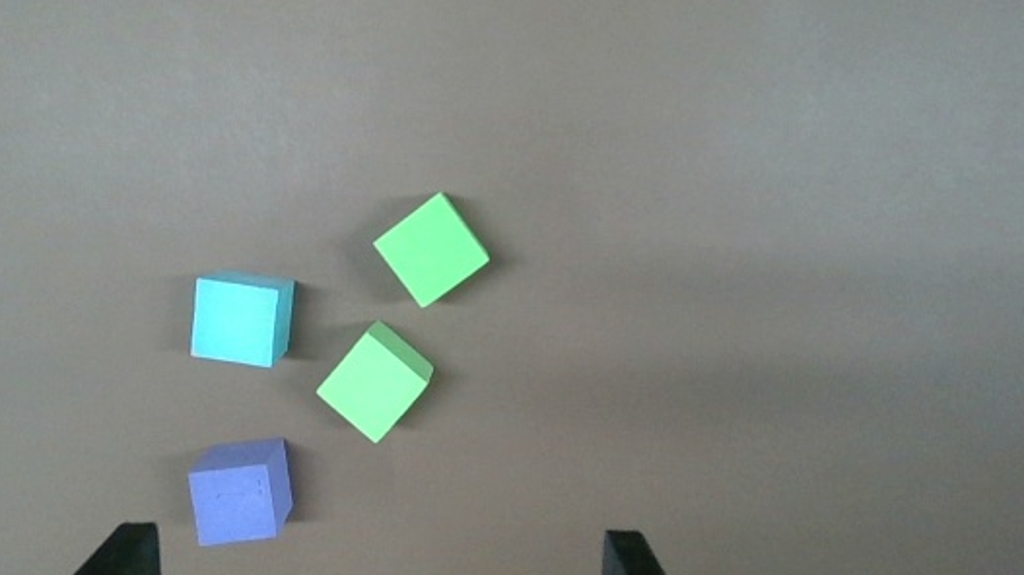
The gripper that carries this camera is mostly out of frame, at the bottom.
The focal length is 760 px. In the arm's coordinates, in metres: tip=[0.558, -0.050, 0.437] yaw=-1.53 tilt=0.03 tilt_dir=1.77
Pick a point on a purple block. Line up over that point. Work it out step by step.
Purple block: pixel (236, 492)
Spot straight below the gripper: (435, 309)
Error right in the picture ≈ -0.152 m
Error up in the picture ≈ -0.131 m
Picture right, in the arm's axes = (cos(yaw), sin(yaw)) = (cos(-1.53), sin(-1.53)) = (0.041, -0.999)
Picture up, in the arm's axes = (-sin(yaw), cos(yaw)) = (0.999, 0.041)
Move = error right × picture right + error up × picture up = -0.152 × (0.041, -0.999) + (-0.131) × (0.999, 0.041) = (-0.137, 0.146) m
Target = tip + move = (0.558, -0.050) + (-0.137, 0.146) = (0.421, 0.096) m
Distance to move = √((-0.137)² + 0.146²) = 0.200 m
Lined up before the move (within 0.02 m)? 0.200 ≥ 0.02, so no
